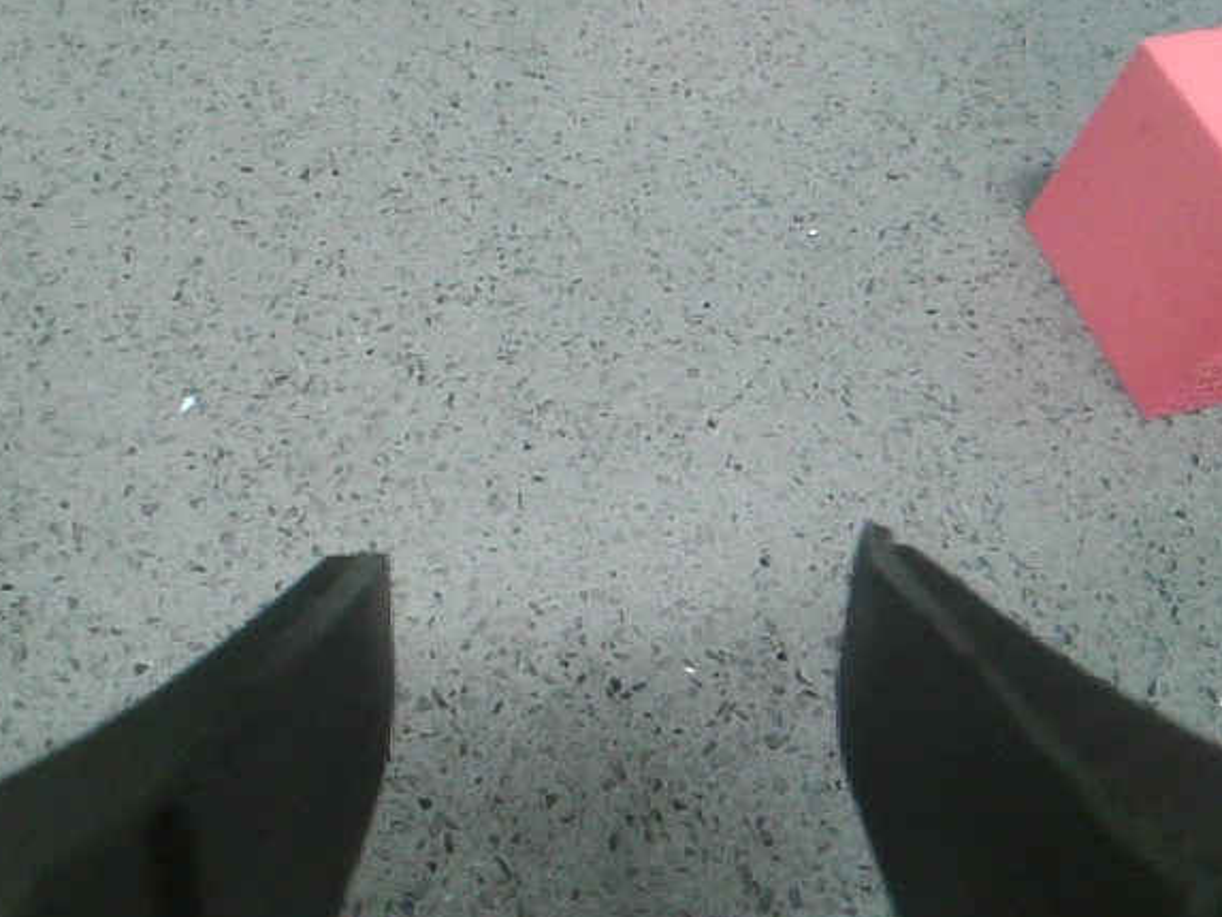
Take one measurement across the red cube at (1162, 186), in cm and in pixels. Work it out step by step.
True span ≈ 8.3 cm
Endpoints: (1162, 35), (1162, 414)
Span in pixels = 414 − 35 = 379 px
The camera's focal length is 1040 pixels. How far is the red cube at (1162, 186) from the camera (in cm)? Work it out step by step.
Depth = focal length × true span ÷ span in pixels = 1040 × 8.3 ÷ 379 = 22.8 cm
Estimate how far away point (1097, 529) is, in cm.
22.7
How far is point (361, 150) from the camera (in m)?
0.262
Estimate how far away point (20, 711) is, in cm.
18.4
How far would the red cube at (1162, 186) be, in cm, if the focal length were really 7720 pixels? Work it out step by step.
Depth = focal length × true span ÷ span in pixels = 7720 × 8.3 ÷ 379 = 169.1 cm
